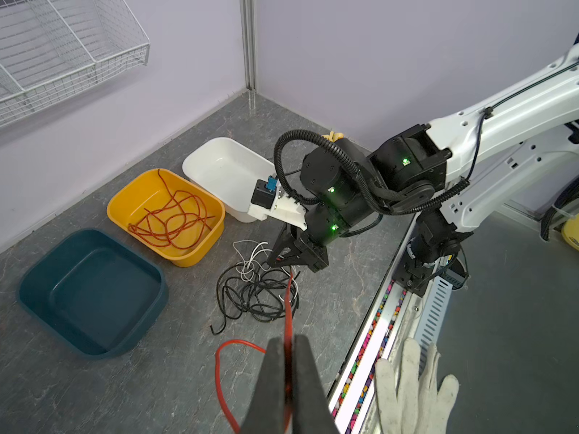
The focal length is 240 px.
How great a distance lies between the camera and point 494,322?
520 millimetres

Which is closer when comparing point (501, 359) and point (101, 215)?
point (501, 359)

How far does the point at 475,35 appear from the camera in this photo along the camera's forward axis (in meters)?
0.532

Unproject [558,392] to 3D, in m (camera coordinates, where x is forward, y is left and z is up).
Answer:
(0.461, -0.487, -0.298)

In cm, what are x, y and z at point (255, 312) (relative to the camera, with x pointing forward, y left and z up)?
(49.1, 6.8, -17.9)

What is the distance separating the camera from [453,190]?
1.005 feet

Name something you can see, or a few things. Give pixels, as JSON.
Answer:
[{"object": "red cable", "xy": [218, 375]}]

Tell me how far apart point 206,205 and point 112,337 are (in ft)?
1.000

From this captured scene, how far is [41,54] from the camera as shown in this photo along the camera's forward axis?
17.90 inches

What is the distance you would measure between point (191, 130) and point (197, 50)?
0.219 m

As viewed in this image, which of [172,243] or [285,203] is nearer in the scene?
[285,203]

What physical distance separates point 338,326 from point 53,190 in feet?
2.399

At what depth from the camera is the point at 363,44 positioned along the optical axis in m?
0.660

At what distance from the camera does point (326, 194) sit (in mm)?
287

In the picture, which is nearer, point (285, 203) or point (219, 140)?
point (285, 203)

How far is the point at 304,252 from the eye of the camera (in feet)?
1.159

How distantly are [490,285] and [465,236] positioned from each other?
0.628ft

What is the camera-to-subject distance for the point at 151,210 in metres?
0.597
